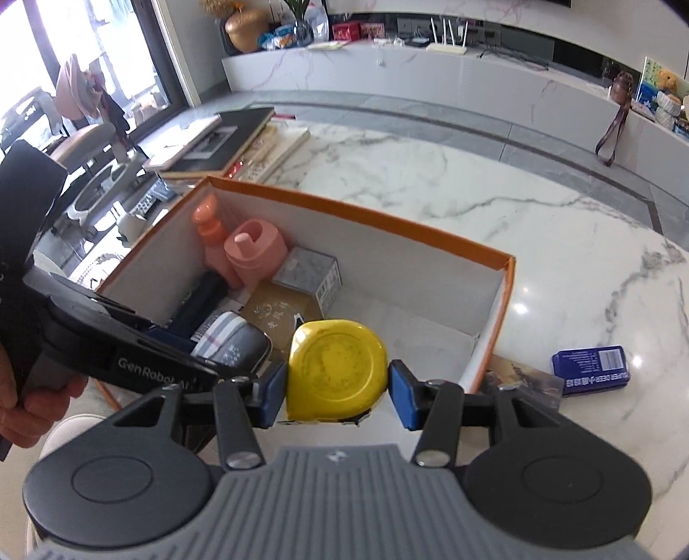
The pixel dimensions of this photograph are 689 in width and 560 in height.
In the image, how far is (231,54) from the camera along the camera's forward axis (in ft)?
5.95

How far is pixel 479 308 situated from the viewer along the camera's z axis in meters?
0.24

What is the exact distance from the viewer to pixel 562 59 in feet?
3.33

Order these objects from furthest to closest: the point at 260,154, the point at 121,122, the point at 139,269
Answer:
1. the point at 121,122
2. the point at 260,154
3. the point at 139,269

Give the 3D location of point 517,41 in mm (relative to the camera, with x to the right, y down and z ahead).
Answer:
(910, -1274, 1084)

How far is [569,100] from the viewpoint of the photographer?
97.7cm

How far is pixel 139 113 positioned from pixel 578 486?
320.1 centimetres

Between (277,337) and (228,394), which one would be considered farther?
(277,337)

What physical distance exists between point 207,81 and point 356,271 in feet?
8.55

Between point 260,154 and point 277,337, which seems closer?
point 277,337

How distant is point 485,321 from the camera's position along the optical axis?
0.24 meters

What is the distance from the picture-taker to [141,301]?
27.4cm

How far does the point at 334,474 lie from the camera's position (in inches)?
2.06

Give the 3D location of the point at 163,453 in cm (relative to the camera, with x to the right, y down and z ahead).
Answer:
(-3.6, 3.4, 5.3)

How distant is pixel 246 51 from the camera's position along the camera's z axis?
1718mm

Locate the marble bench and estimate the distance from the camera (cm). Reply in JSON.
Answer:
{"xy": [495, 185], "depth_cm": 40.0}

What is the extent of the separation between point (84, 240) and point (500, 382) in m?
1.80

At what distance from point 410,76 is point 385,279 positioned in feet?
5.15
